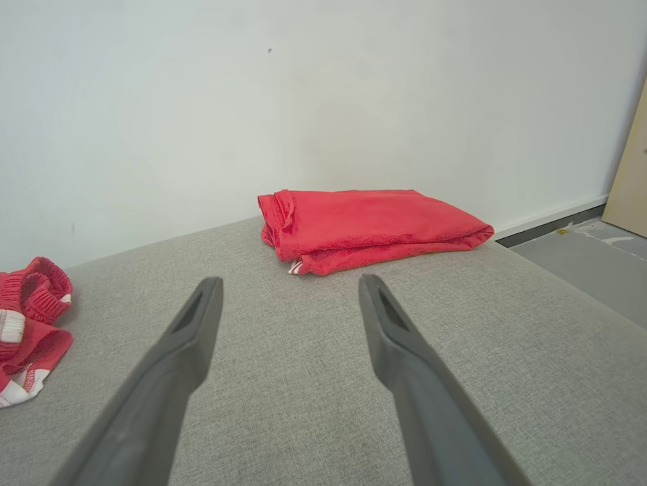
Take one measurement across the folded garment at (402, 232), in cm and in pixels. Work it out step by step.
Actual size ≈ 24.2 cm
Edges: (261, 232), (494, 232)
Size in pixels = 494 - 261 = 233 px
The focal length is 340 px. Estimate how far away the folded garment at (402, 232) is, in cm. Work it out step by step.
Distance = focal length × actual size / size in pixels = 340 × 24.2 / 233 = 35.3 cm
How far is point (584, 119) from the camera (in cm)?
75.3
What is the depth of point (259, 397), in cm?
21.6
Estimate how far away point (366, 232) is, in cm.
32.8
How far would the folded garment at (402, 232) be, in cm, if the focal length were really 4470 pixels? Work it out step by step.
Distance = focal length × actual size / size in pixels = 4470 × 24.2 / 233 = 464.3 cm
